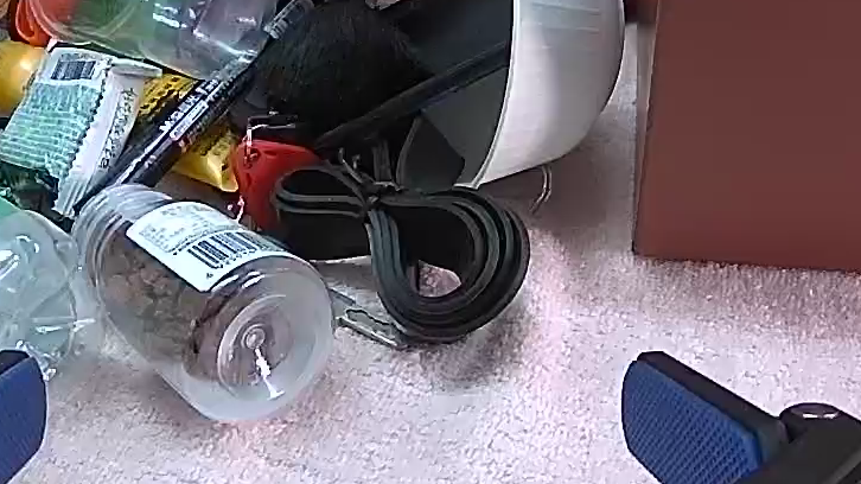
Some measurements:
the small jar seen at (231, 316) width estimate ... 4.7 centimetres.
